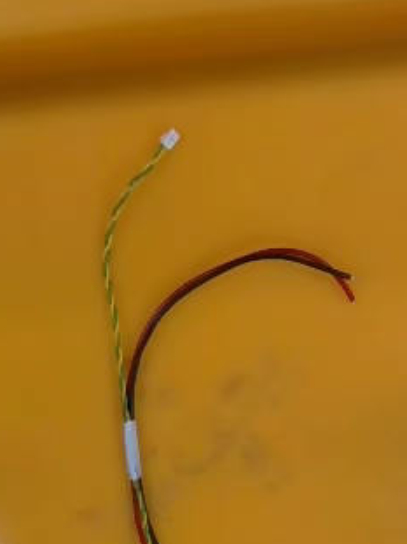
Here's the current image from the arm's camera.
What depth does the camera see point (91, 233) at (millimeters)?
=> 230 millimeters
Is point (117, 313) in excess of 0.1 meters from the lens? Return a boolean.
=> True
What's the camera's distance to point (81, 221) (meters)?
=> 0.229 meters
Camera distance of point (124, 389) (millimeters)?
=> 242 millimeters
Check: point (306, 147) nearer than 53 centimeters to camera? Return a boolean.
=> True
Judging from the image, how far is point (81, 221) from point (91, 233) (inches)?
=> 0.2 inches
